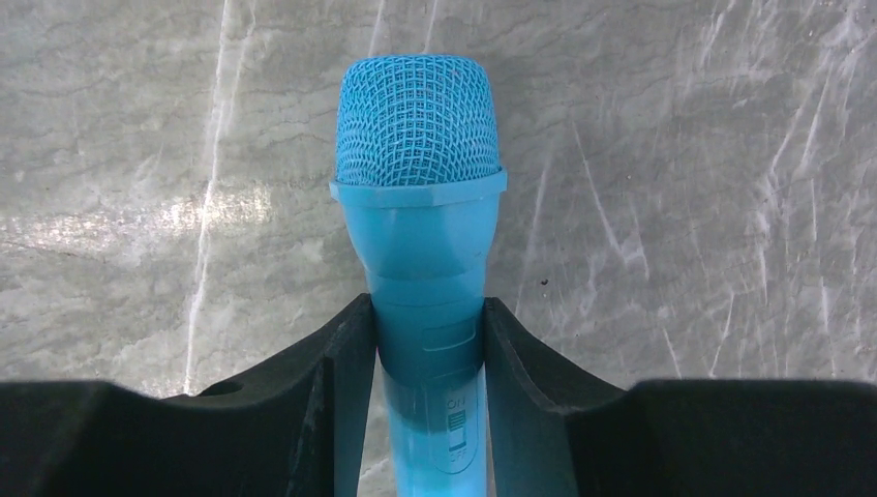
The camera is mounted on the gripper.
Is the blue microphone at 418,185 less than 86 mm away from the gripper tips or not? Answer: Yes.
